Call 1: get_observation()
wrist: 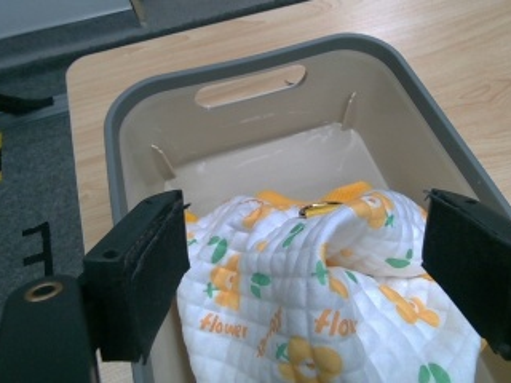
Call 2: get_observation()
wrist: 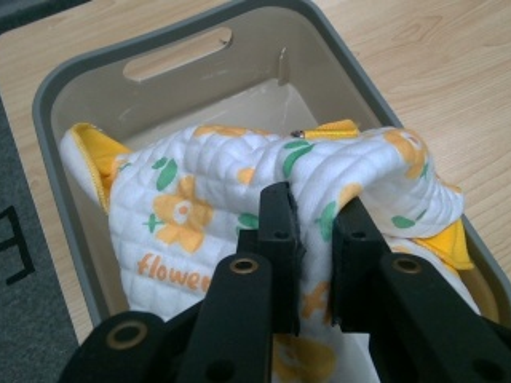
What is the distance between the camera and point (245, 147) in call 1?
0.297 m.

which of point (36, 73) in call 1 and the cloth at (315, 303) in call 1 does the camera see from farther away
Point (36, 73) in call 1.

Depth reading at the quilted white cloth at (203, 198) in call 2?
0.144 m.

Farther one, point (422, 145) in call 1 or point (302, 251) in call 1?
Point (422, 145) in call 1.

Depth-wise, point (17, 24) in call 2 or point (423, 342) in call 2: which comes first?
Point (423, 342) in call 2.

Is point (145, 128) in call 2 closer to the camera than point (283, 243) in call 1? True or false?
False.

